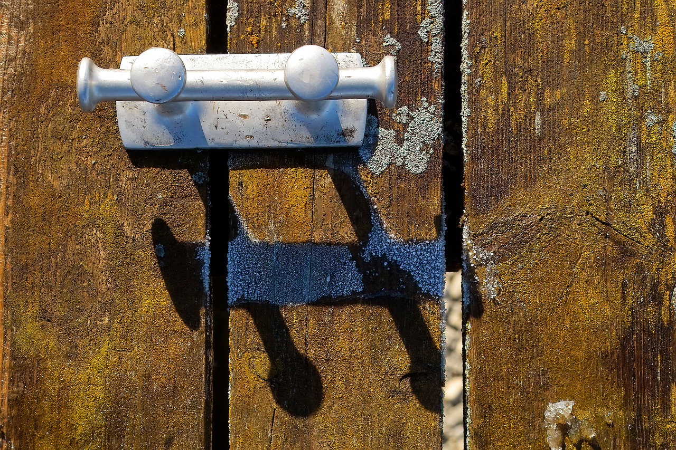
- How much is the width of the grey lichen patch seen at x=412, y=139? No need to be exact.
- ~42 millimetres
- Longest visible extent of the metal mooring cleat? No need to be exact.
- ~194 millimetres
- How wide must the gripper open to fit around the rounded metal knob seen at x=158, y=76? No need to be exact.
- ~30 millimetres
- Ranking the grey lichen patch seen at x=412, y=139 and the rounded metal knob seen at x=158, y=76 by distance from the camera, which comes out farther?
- the grey lichen patch
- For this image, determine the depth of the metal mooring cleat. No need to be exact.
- ~359 millimetres
